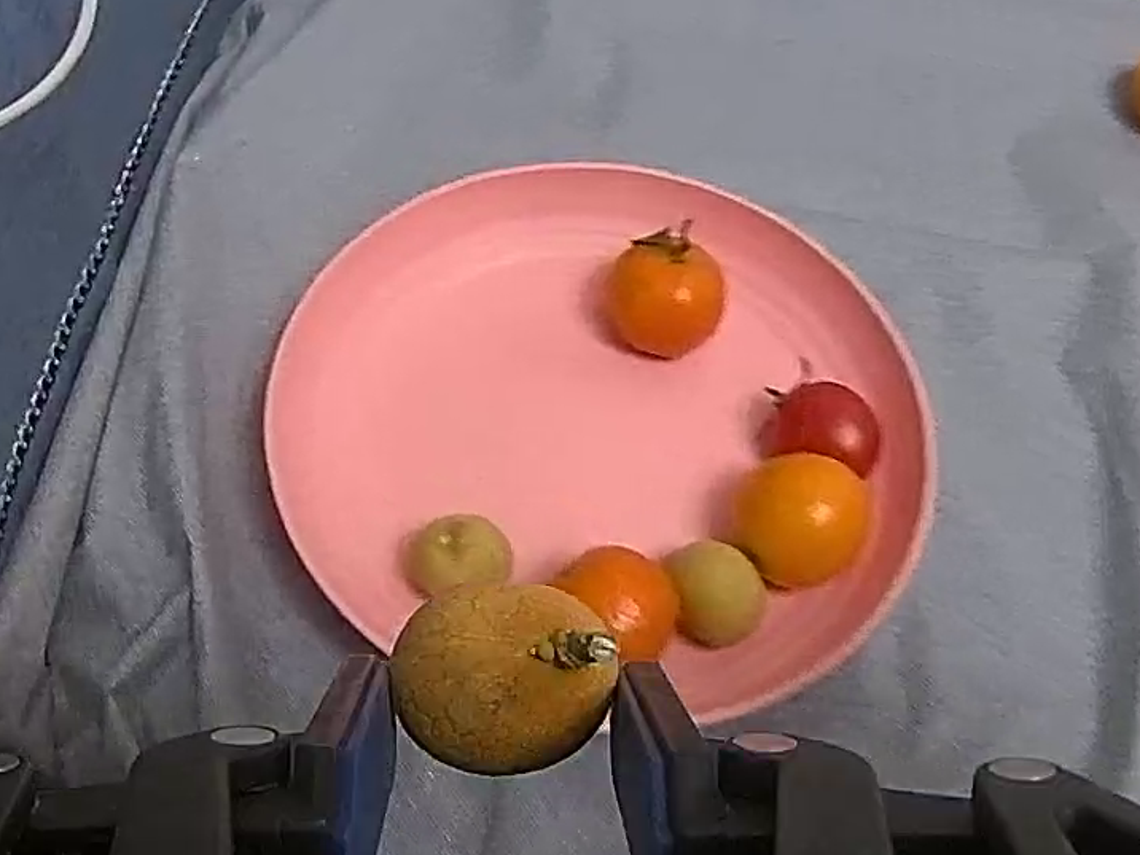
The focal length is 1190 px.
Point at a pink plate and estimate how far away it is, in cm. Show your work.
Pixel: (413, 357)
Edge pixels: (275, 351), (933, 504)
Span in pixels = √((933 - 275)² + (504 - 351)²) = 676 px
True span ≈ 19.9 cm
Distance = focal length × true span / span in pixels = 1190 × 19.9 / 676 = 35.0 cm
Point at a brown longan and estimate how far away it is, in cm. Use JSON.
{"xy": [505, 679], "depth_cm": 13.5}
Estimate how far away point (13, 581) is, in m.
0.29
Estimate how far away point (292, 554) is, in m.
0.32
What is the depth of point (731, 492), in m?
0.35
